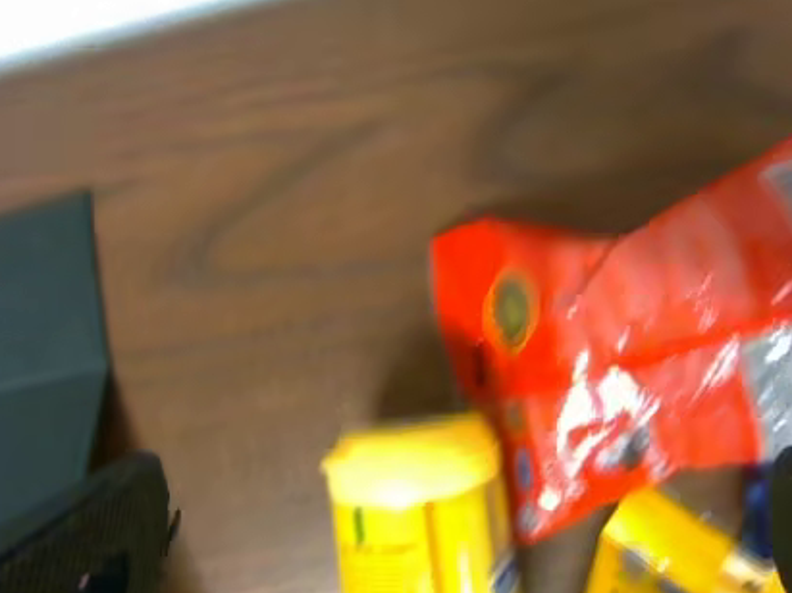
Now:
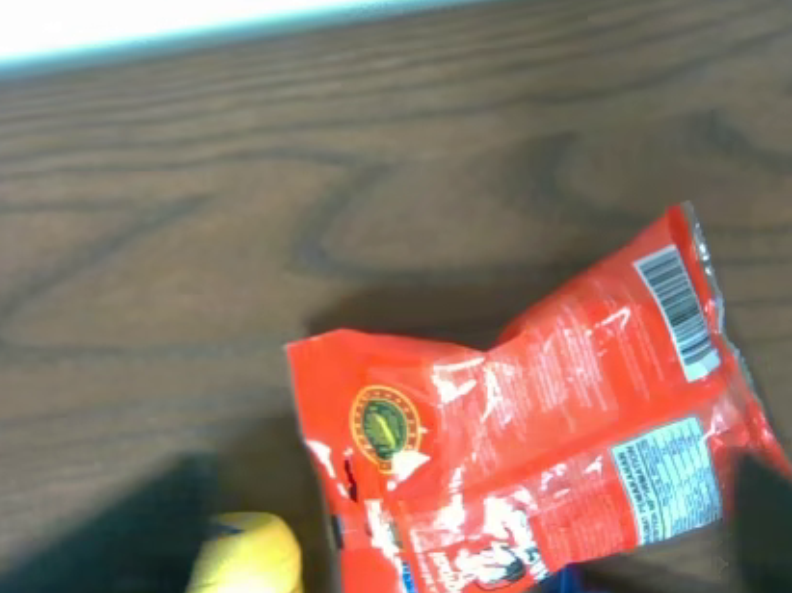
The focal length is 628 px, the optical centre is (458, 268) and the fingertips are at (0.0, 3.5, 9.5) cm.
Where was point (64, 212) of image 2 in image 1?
[252, 144]
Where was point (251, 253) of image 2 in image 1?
[433, 167]
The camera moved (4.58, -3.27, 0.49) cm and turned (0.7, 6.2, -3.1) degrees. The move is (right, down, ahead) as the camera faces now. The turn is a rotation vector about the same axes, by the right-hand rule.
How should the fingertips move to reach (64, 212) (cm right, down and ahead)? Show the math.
In image 1: (252, 144)
Lens distortion: small
With the camera's turn undone = (252, 144) rotated by (-0.7, -6.2, 3.1) degrees = (182, 134)
Disparity in x = 182 − 64 = 118 px
Pixels from centre = 182 − 458 = -276 px
Depth = (focal length × move right − pixels from centre × move ahead) ÷ disparity = (628 × 4.58 − (-276) × 0.49) ÷ 118 = (2876.24 − (-135.24)) ÷ 118 = 3011.48 ÷ 118 = 25.5 cm
Right of the camera ≈ -16.2 cm
Down from the camera ≈ -2.3 cm
Offset = (right, down, depth) − fingertips = (-16.2, -2.3, 25.5) − (0.0, 3.5, 9.5) = (-16.2, -5.8, 16.0) cm
Between the fingers? no
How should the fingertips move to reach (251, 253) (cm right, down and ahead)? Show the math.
In image 1: (433, 167)
Lens distortion: small
With the camera's turn undone = (433, 167) rotated by (-0.7, -6.2, 3.1) degrees = (370, 171)
Disparity in x = 370 − 251 = 119 px
Pixels from centre = 370 − 458 = -88 px
Depth = (focal length × move right − pixels from centre × move ahead) ÷ disparity = (628 × 4.58 − (-88) × 0.49) ÷ 119 = (2876.24 − (-43.12)) ÷ 119 = 2919.36 ÷ 119 = 24.5 cm
Right of the camera = (x − centre x) × depth ÷ focal length = (251 − 458) × 24.5 ÷ 628 = -8.1 cm
Down from the camera = (y − centre y) × depth ÷ focal length = (253 − 268) × 24.5 ÷ 628 = -0.6 cm
Offset = (right, down, depth) − fingertips = (-8.1, -0.6, 24.5) − (0.0, 3.5, 9.5) = (-8.1, -4.1, 15.0) cm
Between the fingers? no
